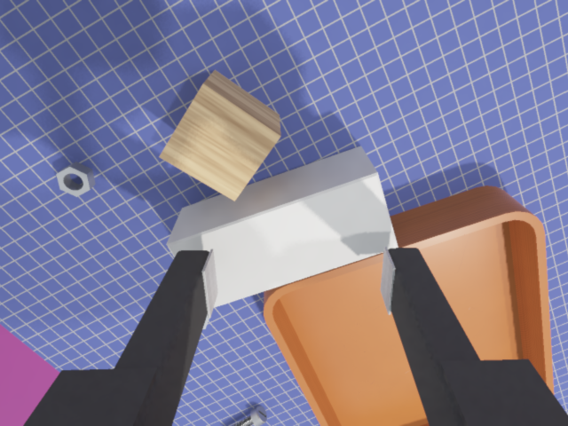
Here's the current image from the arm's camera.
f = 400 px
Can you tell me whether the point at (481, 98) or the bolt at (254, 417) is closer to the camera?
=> point at (481, 98)
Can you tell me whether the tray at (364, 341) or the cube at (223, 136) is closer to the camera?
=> cube
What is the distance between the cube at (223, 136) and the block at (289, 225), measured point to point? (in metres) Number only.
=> 0.045
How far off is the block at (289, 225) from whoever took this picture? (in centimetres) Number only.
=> 16.9
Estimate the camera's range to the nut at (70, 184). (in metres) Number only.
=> 0.193
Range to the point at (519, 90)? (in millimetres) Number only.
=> 180
